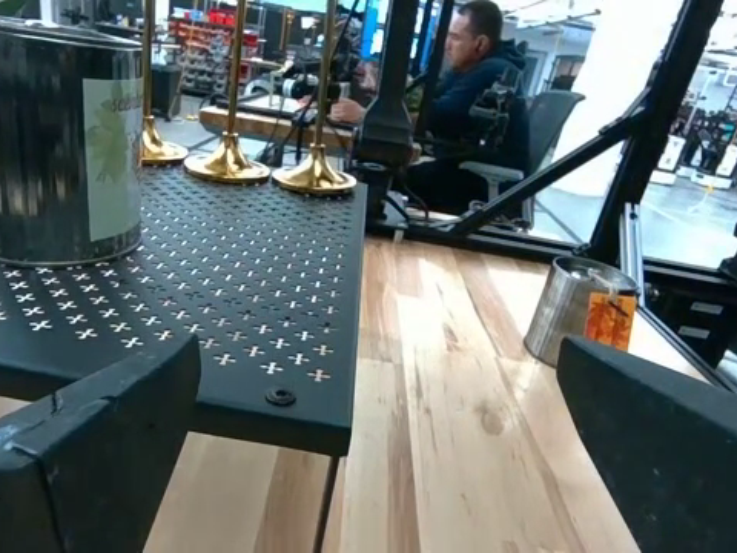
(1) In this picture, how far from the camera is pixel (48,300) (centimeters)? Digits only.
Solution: 17
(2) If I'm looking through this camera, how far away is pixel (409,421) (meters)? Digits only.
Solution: 0.37
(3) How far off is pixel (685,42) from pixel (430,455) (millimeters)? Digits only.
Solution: 639
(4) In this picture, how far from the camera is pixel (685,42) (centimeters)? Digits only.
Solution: 66
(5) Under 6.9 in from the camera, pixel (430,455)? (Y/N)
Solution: N
